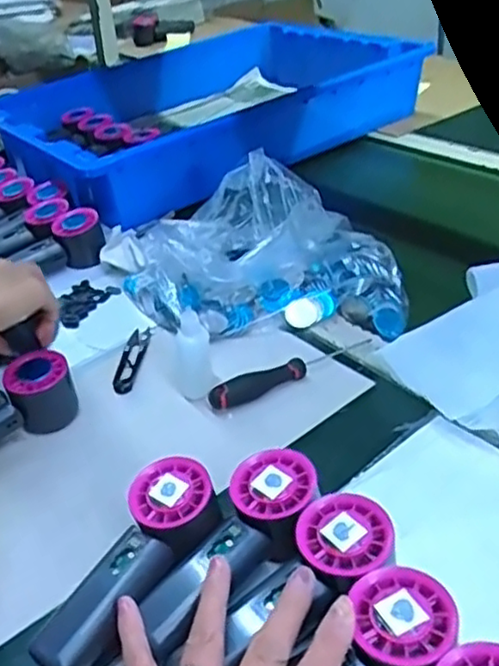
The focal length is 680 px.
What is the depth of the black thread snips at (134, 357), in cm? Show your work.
Endpoints: (146, 329), (120, 394)
Physical span ≈ 6.9 cm
Apparent span = √((146 − 120)² + (394 − 329)²) = 70 px
Depth = focal length × physical span / apparent span = 680 × 6.9 / 70 = 67.0 cm
